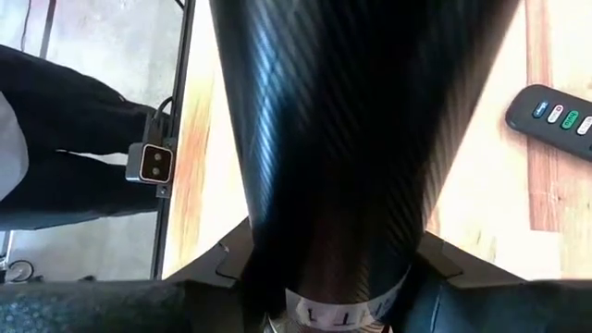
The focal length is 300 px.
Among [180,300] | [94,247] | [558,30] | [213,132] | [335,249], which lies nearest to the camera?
[180,300]

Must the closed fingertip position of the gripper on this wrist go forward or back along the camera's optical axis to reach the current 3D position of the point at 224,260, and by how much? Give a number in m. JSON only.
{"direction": "back", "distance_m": 0.045}

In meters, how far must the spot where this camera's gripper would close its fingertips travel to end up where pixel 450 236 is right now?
0.21

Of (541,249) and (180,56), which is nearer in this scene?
(541,249)

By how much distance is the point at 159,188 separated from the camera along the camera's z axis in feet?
1.26

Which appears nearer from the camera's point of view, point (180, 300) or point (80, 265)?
point (180, 300)

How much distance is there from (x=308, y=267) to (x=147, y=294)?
36mm

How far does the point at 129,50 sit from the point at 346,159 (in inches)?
73.75

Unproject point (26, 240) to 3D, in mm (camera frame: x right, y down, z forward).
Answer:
(-1462, 402, 1620)

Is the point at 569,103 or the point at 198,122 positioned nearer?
the point at 569,103

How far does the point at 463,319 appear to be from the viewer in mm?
53

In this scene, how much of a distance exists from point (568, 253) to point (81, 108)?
80.9 centimetres

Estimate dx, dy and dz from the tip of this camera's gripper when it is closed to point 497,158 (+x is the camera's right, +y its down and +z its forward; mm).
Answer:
(171, -26, 156)

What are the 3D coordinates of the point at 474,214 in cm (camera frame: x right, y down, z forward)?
(16.1, 4.3, 26.5)

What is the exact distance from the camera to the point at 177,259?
0.37m

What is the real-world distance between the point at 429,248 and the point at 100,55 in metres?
2.05

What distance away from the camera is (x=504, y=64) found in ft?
0.90

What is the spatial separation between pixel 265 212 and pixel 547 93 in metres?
0.29

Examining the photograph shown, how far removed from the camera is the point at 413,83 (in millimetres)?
42

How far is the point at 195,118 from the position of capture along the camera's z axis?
0.40 meters

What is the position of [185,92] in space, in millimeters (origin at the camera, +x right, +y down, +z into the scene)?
(-149, -101, 410)

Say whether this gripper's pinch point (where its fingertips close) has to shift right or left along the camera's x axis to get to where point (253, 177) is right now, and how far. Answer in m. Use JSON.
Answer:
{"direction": "left", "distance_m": 0.018}

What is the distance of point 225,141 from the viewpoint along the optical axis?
375 millimetres

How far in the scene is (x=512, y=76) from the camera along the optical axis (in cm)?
27.0

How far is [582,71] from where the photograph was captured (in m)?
0.25

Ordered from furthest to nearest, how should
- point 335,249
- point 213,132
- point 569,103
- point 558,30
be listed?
1. point 213,132
2. point 558,30
3. point 569,103
4. point 335,249

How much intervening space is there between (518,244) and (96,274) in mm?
1654
